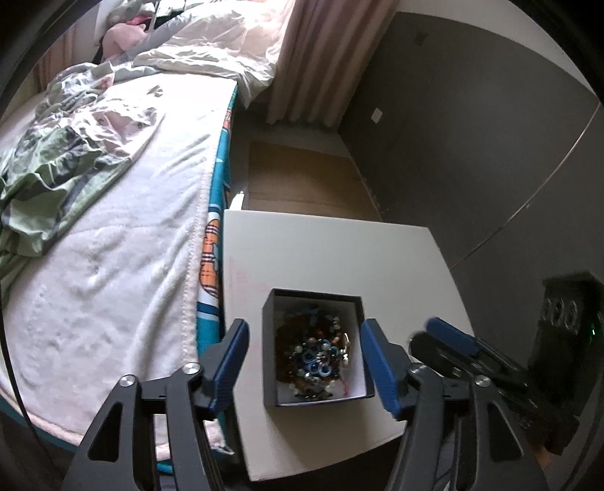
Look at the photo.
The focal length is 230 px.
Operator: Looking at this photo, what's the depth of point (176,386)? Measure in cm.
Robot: around 6.3 cm
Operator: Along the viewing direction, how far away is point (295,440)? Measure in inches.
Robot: around 7.8 in
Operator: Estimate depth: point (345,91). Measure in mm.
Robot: around 1293 mm
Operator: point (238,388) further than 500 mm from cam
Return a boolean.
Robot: false
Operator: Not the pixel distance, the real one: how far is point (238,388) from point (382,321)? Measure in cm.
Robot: around 21.9 cm
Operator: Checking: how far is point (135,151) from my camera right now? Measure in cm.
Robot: around 32.2 cm
